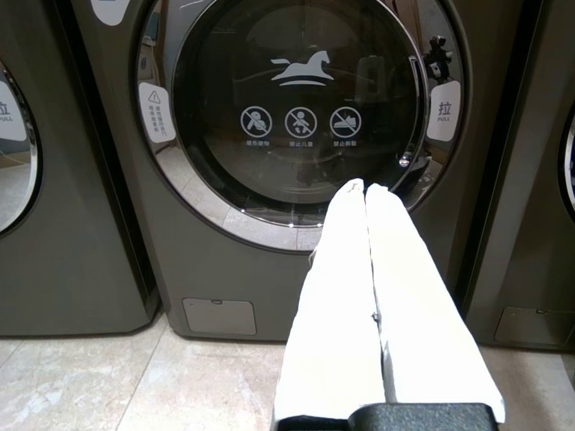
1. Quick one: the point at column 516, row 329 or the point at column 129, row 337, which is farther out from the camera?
point at column 129, row 337
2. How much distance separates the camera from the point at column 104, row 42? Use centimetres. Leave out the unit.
64.8
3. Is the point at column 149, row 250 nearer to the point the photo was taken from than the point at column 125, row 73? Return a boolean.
false
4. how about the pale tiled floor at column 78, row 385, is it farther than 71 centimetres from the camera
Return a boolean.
true
